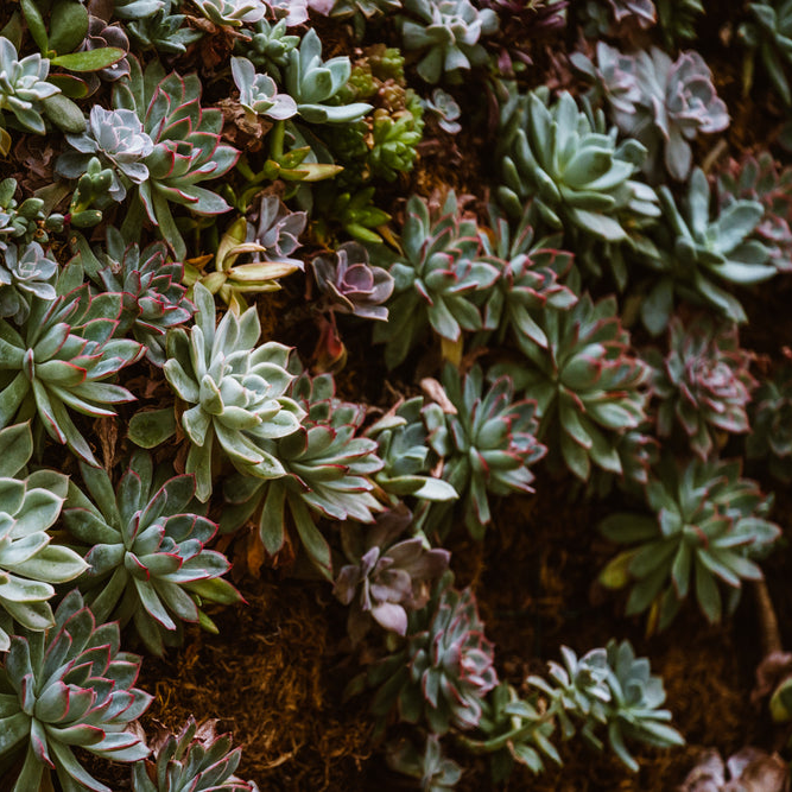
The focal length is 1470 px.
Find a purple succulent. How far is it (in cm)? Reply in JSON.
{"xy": [702, 384], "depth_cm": 87.7}
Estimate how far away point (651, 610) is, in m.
0.884
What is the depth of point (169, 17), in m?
0.705
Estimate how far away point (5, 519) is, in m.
0.643
